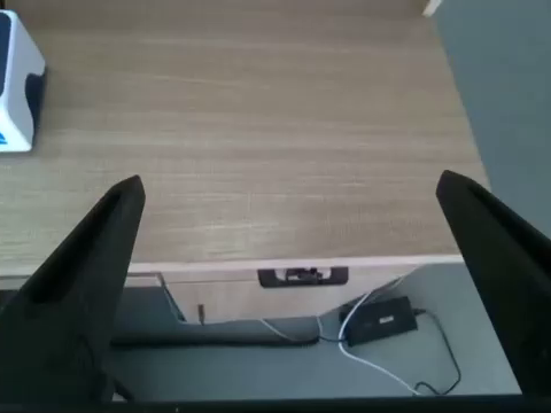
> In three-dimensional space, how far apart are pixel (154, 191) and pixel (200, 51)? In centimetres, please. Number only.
18.5
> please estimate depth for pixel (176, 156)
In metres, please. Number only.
0.353
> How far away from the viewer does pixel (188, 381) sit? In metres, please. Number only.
0.942
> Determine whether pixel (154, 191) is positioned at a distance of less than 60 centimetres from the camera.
Yep.
